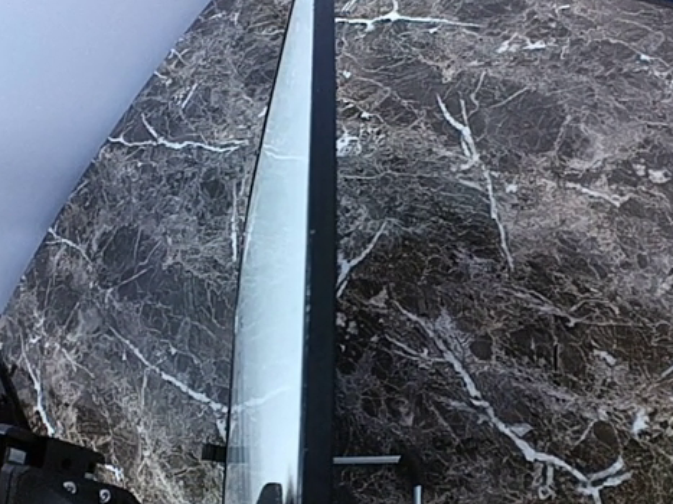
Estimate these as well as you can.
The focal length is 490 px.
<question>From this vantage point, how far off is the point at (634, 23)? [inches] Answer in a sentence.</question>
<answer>The point at (634, 23) has a depth from the camera of 13.3 in.</answer>
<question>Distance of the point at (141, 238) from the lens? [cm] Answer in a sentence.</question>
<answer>In camera coordinates, the point at (141, 238) has a depth of 51.6 cm.</answer>
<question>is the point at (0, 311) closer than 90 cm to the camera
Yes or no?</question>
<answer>Yes.</answer>
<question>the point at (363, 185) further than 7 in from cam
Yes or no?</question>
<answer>Yes.</answer>
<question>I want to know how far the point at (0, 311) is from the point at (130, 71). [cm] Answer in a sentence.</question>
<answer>The actual distance between the point at (0, 311) and the point at (130, 71) is close to 44.0 cm.</answer>
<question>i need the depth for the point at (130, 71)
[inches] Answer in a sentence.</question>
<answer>Seen from the camera, the point at (130, 71) lies at a depth of 26.8 in.</answer>
